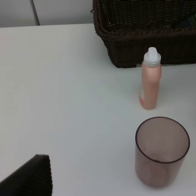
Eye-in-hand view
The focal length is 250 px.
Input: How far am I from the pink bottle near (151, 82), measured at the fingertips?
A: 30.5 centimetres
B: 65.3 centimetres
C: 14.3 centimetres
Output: A
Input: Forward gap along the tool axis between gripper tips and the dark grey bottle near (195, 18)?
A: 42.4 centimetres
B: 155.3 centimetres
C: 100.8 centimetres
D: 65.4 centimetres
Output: A
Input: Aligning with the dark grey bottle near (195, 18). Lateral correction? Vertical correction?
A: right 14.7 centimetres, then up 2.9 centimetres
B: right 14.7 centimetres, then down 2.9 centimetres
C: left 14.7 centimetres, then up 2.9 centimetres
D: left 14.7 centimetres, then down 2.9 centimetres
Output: A
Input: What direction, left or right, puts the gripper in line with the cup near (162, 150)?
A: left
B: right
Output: B
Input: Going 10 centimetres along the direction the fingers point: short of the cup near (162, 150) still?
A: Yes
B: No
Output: A
